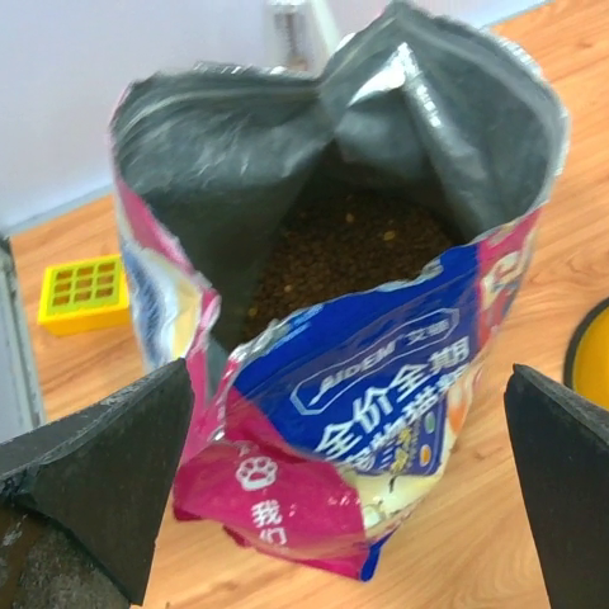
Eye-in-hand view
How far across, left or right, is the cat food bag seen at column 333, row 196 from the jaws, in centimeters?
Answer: 1.6 cm to the left.
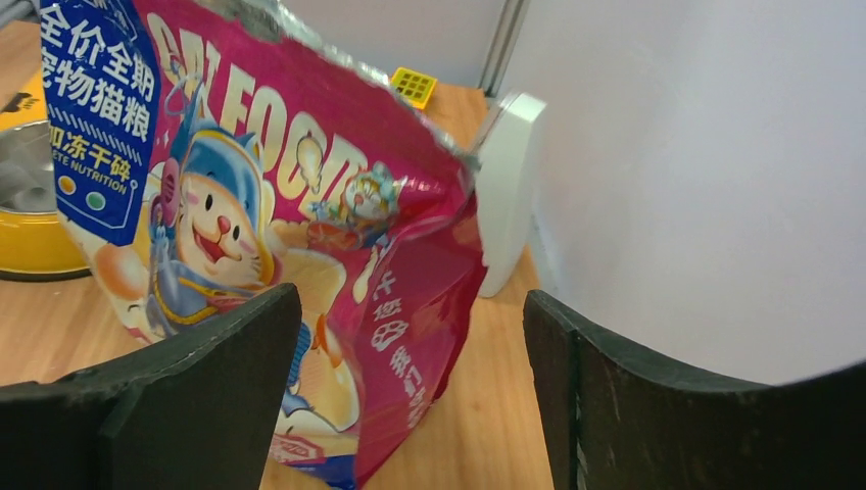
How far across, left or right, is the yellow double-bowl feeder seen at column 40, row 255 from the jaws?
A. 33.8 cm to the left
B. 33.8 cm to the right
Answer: A
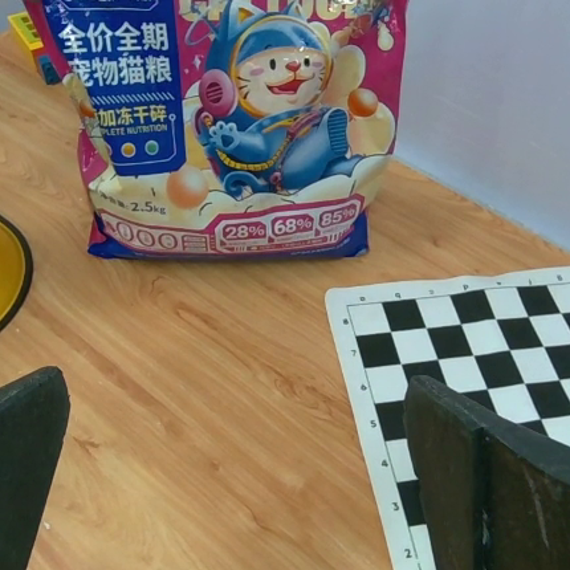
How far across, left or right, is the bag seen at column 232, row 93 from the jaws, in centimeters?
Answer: 1.5 cm to the left.
